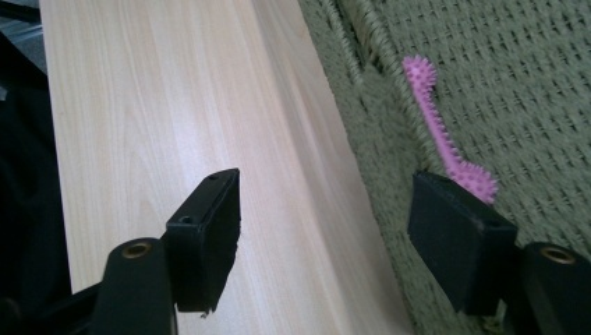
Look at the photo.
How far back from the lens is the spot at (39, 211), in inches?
Around 12.2 inches.
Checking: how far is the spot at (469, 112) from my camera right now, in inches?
Around 9.1 inches.
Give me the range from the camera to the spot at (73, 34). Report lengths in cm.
Around 29.6 centimeters.
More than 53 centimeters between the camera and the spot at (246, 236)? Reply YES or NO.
NO.
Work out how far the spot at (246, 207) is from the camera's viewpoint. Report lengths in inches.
Around 9.3 inches.
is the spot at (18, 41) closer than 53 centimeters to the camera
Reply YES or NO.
NO.
